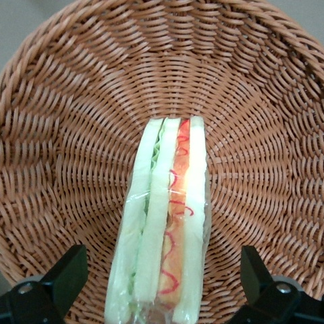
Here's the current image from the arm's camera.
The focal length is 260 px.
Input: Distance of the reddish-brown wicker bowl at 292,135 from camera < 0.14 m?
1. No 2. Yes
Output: 1
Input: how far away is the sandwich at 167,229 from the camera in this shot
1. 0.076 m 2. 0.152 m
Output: 2
